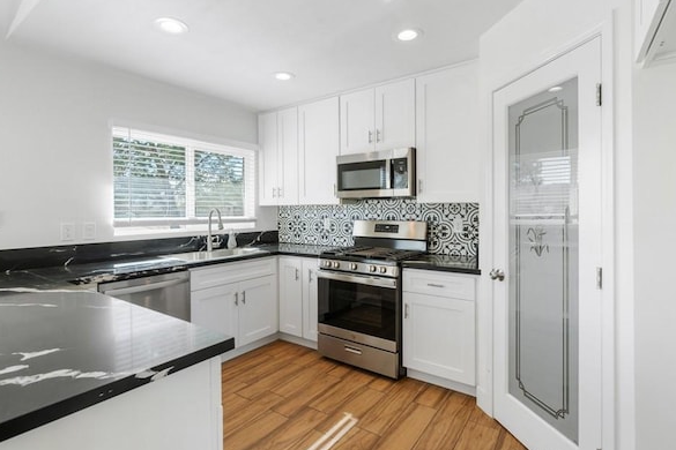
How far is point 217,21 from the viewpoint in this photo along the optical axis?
6.53 feet

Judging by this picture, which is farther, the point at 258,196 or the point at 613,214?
the point at 258,196

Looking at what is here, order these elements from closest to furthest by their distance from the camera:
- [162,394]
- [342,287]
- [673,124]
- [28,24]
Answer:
[162,394]
[673,124]
[28,24]
[342,287]

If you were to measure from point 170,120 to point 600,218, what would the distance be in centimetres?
314

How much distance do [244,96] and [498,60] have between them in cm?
223

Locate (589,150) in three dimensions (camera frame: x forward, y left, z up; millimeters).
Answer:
(1503, -1072, 318)

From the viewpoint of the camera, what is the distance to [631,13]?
52.2 inches

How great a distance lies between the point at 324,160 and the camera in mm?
3357

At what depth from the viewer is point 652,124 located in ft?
4.21

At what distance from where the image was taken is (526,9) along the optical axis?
1852mm

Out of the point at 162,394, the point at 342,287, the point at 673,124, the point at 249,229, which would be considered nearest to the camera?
the point at 162,394

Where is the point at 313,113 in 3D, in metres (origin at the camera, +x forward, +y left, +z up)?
(3.42, 0.24, 1.09)

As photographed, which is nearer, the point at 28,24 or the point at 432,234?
the point at 28,24

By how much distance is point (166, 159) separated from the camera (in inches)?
122

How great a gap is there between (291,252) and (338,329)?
0.85 m

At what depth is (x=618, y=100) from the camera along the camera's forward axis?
4.52ft

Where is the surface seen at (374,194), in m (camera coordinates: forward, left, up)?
(2.97, -0.31, 0.26)

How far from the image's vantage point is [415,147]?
9.33ft

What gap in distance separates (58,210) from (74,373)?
2172mm

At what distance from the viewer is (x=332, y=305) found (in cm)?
299

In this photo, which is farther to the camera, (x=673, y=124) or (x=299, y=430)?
(x=299, y=430)

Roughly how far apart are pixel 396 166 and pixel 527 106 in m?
1.13

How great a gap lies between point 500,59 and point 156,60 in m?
2.33
